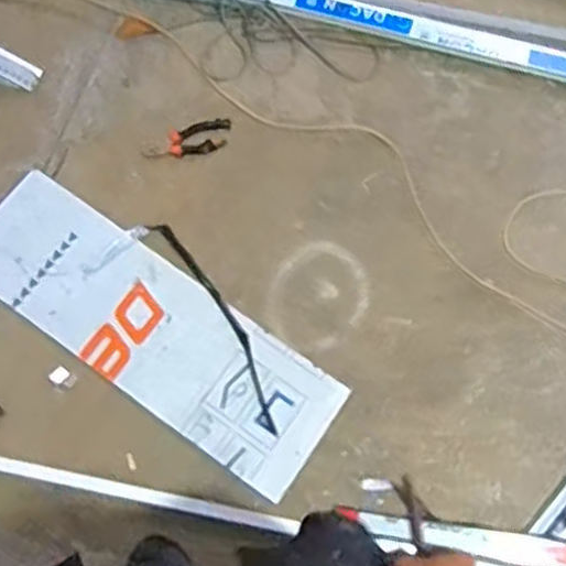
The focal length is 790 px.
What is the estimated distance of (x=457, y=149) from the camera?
5.210ft

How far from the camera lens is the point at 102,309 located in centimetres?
143.5

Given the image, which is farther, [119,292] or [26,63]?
[26,63]

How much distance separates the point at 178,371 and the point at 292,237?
1.057ft

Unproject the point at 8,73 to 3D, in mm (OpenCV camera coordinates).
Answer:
(-555, -425, 1578)

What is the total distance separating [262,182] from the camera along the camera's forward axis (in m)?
1.531

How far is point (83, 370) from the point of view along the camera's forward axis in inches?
55.78

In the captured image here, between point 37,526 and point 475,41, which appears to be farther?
point 475,41

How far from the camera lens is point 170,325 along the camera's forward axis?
1439 mm

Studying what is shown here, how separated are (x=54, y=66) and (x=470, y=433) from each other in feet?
3.600

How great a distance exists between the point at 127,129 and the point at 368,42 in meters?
0.531

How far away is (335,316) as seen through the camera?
1.447 metres

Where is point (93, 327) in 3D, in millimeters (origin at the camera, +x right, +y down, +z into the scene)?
(-338, 77, 1429)

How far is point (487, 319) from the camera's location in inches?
57.51

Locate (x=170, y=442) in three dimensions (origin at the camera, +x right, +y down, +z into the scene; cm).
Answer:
(-19.3, 27.0, 138.9)

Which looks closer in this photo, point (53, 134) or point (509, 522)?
point (509, 522)

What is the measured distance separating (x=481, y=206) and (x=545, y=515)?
1.879 ft

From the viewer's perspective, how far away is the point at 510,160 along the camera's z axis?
62.13 inches

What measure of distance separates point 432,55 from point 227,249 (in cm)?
61.4

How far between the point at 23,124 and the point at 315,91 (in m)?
0.592

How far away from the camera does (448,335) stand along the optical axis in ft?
4.763
